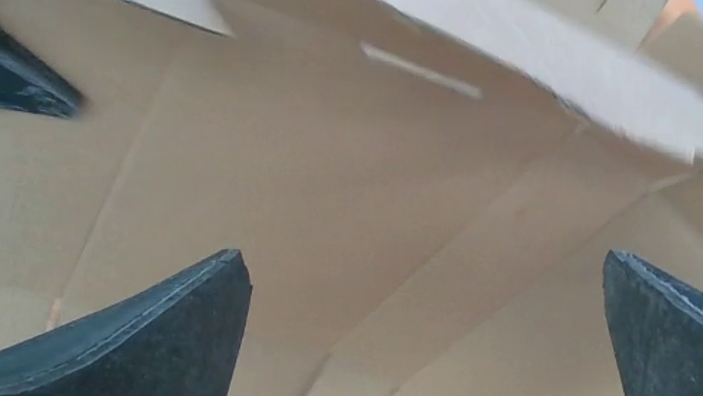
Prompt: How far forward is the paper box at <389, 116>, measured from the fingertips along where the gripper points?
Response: 4.3 in forward.

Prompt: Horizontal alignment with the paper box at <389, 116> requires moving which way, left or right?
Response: Left, I think.

